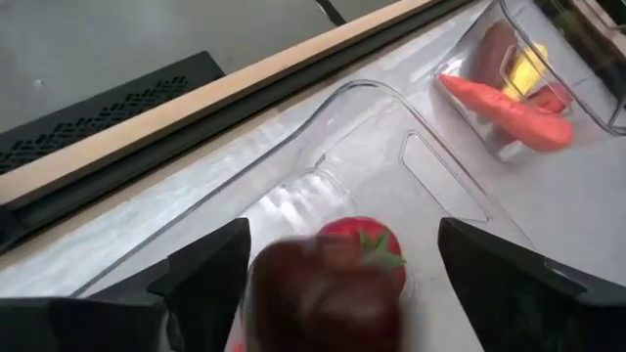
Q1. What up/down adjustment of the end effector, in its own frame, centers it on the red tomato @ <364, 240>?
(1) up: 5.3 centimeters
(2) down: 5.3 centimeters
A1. (2)

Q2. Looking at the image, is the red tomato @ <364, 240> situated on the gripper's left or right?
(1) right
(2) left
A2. (1)

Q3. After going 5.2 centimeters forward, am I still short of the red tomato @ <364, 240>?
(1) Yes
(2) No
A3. (1)

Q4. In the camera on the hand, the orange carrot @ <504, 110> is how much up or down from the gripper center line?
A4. up: 0.9 centimeters

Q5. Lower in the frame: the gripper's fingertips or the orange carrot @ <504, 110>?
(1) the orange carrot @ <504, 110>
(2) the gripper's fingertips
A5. (2)

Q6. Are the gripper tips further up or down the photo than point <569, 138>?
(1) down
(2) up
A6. (1)

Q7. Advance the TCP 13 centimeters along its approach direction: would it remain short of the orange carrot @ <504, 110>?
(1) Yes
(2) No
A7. (1)

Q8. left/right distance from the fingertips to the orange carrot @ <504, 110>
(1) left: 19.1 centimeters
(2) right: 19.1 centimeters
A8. (2)

